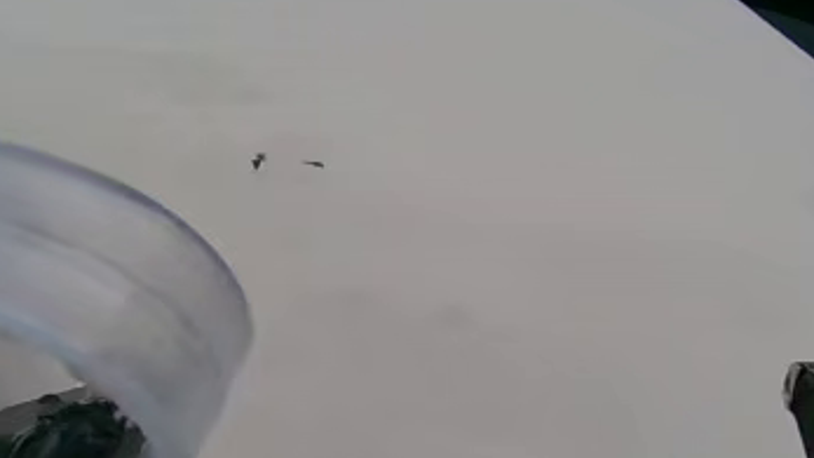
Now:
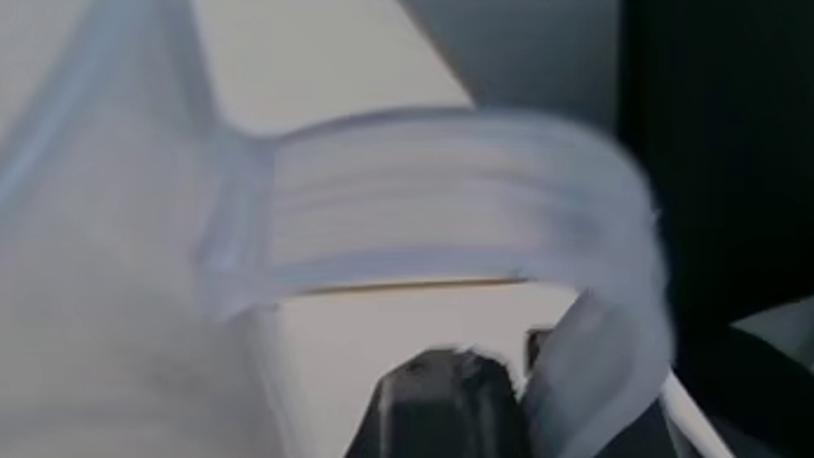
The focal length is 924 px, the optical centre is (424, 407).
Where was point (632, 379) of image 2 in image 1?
moved
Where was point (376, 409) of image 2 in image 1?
on the gripper
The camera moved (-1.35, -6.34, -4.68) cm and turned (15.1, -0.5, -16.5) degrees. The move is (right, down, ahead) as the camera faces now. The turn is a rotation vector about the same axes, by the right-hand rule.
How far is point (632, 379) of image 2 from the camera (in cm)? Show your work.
In image 1: it moved, so can't triangulate
Estimated depth ≈ 6.7 cm
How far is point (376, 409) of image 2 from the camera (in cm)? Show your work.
In image 1: it moves with the camera, so can't triangulate
Estimated depth ≈ 7.4 cm
